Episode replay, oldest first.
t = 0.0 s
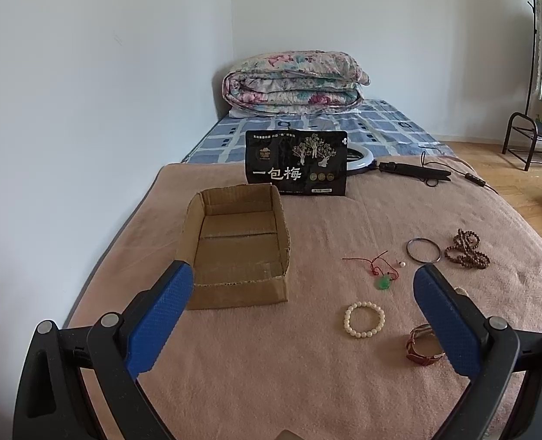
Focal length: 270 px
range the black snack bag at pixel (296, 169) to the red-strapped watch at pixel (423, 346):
45.4 centimetres.
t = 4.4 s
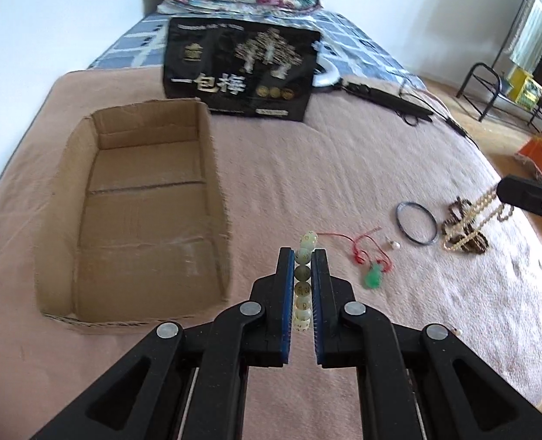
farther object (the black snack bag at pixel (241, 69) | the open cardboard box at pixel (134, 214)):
The black snack bag.
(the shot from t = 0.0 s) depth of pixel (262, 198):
56.6 centimetres.
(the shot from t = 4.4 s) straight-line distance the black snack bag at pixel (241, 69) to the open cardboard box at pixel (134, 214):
25.4 centimetres.
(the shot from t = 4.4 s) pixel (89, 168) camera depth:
28.5 centimetres.
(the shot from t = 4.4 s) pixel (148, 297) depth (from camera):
22.1 centimetres.
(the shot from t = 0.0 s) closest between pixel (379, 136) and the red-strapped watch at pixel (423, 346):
The red-strapped watch at pixel (423, 346).
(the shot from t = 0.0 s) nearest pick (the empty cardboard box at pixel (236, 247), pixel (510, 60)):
The empty cardboard box at pixel (236, 247).
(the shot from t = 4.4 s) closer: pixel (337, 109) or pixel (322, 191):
Pixel (322, 191).
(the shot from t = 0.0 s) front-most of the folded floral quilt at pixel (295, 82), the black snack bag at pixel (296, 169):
The black snack bag.
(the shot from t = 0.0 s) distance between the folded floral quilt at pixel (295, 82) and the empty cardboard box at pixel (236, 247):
102.2 centimetres.
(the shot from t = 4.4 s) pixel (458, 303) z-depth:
25.8 centimetres.
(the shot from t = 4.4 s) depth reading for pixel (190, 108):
31.1 centimetres.
